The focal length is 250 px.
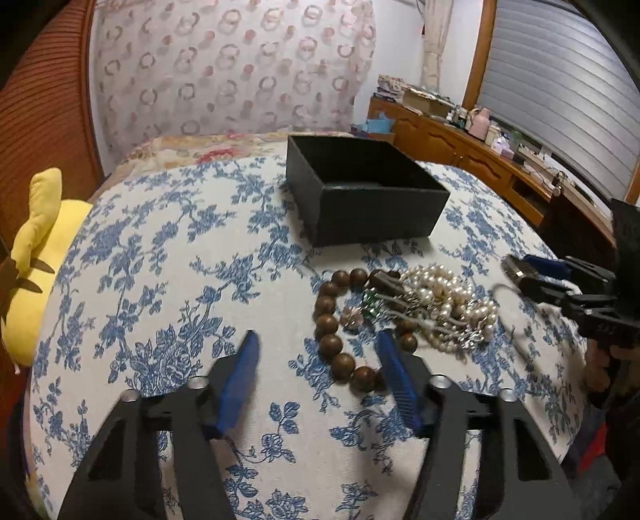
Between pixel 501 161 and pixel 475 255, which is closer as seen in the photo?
pixel 475 255

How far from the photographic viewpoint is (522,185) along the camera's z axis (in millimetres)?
954

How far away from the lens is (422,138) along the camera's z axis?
148.7cm

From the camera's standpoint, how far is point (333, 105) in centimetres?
180.3

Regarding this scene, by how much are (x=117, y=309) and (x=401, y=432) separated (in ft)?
0.688

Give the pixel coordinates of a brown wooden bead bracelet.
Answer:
(326, 324)

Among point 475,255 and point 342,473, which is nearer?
point 342,473

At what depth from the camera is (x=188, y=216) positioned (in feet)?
0.708

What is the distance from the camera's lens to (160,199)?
0.232 meters

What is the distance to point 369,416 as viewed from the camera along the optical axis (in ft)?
0.394

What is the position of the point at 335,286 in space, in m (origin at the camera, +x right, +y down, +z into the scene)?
(0.011, 0.009, 0.166)

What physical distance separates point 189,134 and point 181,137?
0.697m

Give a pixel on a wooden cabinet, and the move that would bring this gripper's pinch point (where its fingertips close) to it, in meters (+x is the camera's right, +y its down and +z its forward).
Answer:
[460, 140], offset (0.886, -0.868, 1.074)

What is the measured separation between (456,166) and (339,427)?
1646 millimetres

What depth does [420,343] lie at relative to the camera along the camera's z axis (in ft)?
0.513

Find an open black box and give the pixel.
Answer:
[360, 216]

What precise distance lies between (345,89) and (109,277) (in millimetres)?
2265

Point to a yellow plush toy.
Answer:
(36, 248)

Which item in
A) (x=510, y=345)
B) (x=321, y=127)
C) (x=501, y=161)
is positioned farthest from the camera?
(x=321, y=127)

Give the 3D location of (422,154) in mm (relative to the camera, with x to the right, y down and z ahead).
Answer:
(747, -854, 1532)

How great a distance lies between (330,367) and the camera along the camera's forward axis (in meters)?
0.138
